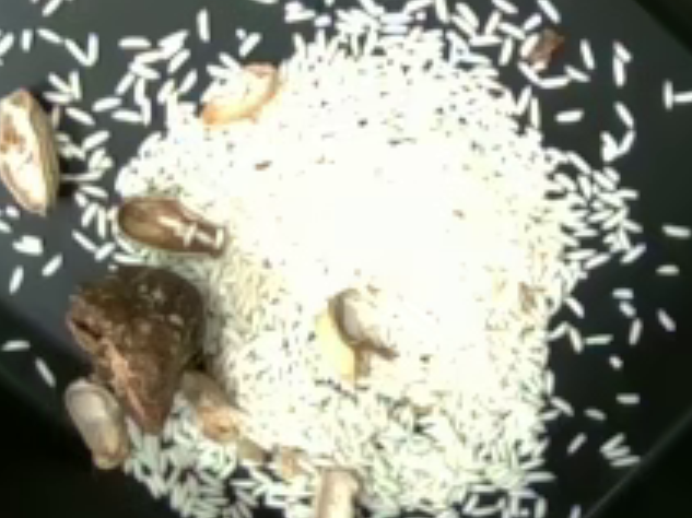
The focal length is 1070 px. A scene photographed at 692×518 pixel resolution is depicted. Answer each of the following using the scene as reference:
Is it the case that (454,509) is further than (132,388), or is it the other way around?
(454,509)

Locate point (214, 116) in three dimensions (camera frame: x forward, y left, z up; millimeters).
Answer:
(241, 29, 32)

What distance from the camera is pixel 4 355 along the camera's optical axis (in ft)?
0.874

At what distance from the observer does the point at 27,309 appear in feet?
0.859

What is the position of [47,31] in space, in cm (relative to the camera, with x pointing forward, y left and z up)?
(24.0, 6.6, 5.1)

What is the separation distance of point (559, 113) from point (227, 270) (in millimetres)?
84

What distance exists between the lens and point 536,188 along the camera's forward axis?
239 millimetres

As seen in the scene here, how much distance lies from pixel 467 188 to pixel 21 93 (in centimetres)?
10.2

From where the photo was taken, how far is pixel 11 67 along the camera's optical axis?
0.243m

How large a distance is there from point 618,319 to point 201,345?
9.8 centimetres

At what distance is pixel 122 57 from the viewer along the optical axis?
24.0 cm

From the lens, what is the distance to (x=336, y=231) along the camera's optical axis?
244 millimetres

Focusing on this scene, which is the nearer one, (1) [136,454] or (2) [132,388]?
(2) [132,388]

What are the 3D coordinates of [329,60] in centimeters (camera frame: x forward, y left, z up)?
(23.5, 0.3, 4.4)

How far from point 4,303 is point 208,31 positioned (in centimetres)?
8.3

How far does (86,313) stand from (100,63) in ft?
0.183

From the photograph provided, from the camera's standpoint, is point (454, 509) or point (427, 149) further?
point (454, 509)

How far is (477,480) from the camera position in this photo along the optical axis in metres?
0.265

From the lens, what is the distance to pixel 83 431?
269 millimetres

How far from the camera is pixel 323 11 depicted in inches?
9.14

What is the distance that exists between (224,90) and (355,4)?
0.115ft
